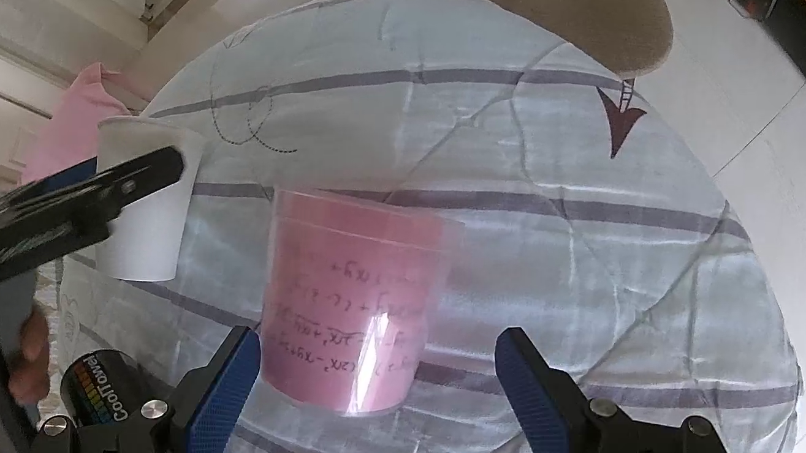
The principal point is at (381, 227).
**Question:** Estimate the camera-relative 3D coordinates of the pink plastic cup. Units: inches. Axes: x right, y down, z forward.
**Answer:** [-0.3, 0.7, 4.1]

